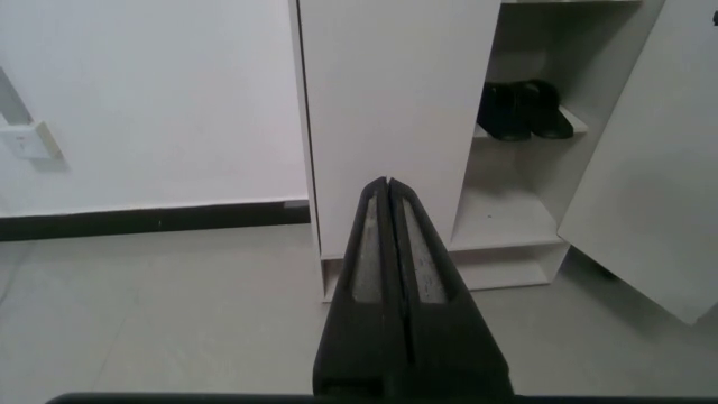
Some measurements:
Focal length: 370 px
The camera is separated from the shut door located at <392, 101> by 456mm.
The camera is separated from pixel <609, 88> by 544mm.
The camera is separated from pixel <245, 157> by 771mm.
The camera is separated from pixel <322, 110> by 447mm.
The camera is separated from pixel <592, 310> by 718mm.
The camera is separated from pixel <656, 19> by 446mm.
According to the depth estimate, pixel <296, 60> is 400mm from the camera.
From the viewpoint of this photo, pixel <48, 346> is 657mm away.
